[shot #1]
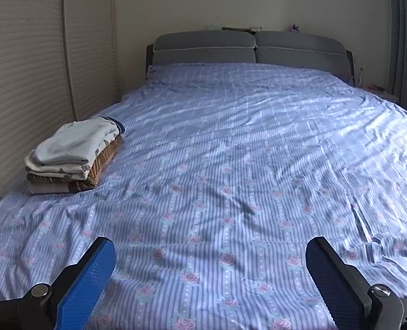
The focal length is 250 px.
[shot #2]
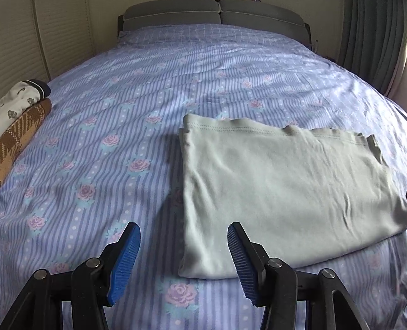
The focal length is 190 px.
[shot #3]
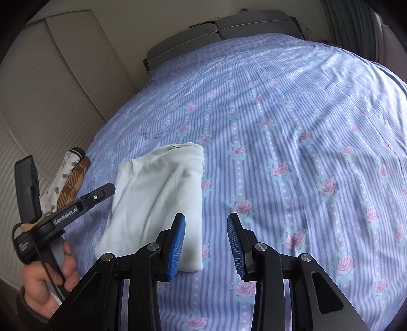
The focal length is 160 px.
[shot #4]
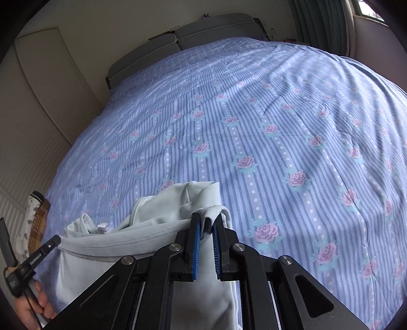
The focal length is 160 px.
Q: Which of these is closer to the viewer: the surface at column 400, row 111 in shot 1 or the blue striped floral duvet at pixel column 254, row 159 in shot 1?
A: The blue striped floral duvet at pixel column 254, row 159 in shot 1, it seems.
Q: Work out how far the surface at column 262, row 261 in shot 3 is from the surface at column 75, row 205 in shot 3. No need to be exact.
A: approx 184 mm
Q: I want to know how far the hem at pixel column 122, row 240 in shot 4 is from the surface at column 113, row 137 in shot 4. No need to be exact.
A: 355 mm
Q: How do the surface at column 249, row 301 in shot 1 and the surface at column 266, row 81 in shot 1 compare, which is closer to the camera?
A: That's the surface at column 249, row 301 in shot 1.
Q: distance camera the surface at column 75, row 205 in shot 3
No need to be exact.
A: 127 mm or so.
